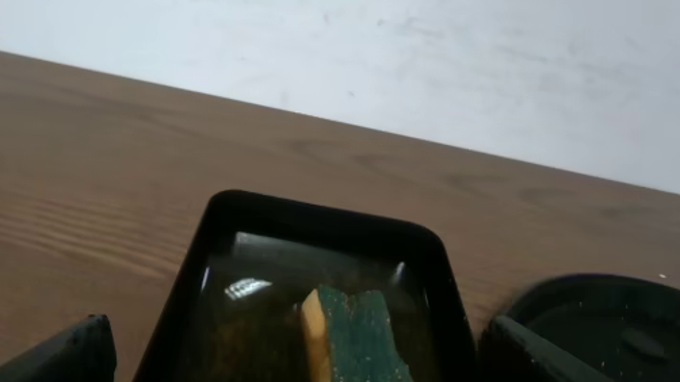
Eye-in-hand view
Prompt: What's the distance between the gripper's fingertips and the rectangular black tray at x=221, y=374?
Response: Around 18.7 cm.

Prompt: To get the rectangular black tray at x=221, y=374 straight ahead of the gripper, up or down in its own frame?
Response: Down.

